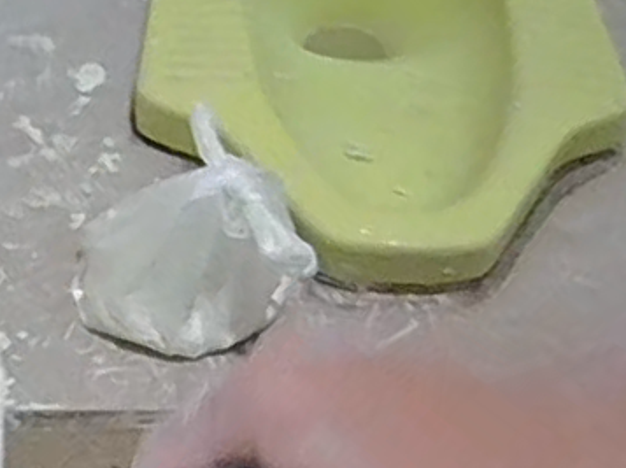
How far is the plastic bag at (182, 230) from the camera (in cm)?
62.9
